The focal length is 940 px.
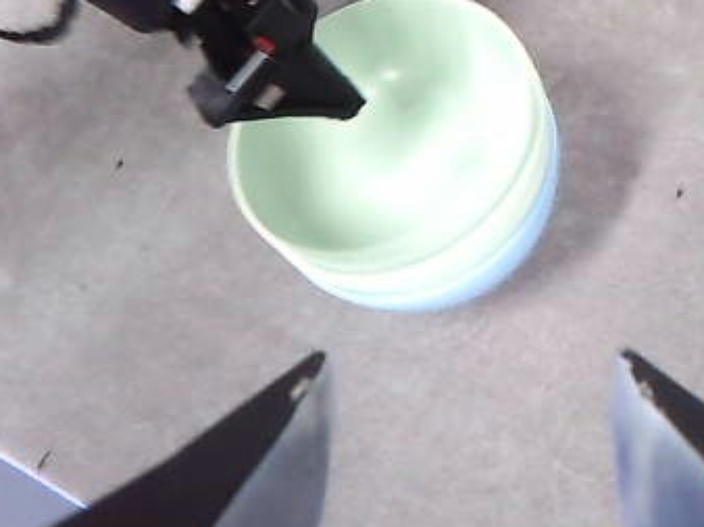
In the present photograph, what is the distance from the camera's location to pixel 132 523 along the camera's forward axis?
8.9 centimetres

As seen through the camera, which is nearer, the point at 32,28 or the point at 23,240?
the point at 23,240

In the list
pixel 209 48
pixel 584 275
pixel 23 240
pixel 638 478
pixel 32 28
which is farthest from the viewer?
pixel 32 28

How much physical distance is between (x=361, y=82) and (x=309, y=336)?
0.409 ft

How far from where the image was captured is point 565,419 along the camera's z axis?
41.3 cm

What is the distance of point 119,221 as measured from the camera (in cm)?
51.8

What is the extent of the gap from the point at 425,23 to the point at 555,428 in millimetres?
190

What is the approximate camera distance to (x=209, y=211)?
50.5cm

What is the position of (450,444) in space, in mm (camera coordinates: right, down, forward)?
(44, 81, 424)

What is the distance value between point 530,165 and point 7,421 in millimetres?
289

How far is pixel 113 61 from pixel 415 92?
0.208 metres

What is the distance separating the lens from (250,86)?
1.179 ft

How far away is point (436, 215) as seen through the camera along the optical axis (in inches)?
17.27

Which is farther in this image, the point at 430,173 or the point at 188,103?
the point at 188,103

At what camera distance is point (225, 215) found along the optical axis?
1.644ft

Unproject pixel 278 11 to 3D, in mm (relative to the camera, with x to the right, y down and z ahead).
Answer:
(-27, -93, 346)

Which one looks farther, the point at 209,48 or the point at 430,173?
the point at 430,173

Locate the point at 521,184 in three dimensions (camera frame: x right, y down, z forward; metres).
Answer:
(0.069, -0.032, 0.377)

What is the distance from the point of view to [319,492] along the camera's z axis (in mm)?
122

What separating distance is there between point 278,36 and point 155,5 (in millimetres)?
44

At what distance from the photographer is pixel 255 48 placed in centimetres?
35.3

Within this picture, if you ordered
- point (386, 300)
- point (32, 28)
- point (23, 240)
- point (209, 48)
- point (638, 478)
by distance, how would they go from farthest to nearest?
point (32, 28) → point (23, 240) → point (386, 300) → point (209, 48) → point (638, 478)

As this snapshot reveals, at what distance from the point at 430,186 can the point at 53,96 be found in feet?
0.813
